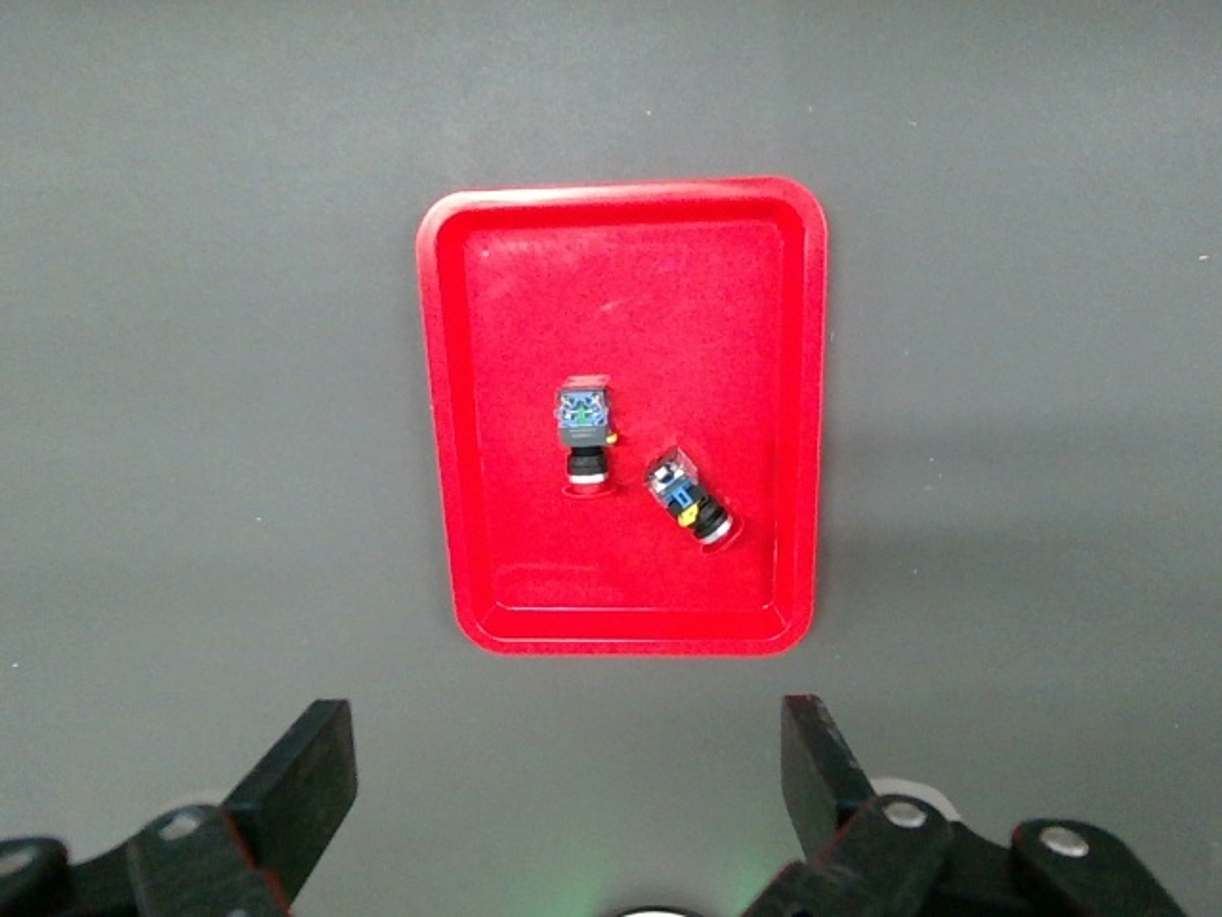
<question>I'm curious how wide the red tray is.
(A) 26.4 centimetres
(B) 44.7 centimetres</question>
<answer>A</answer>
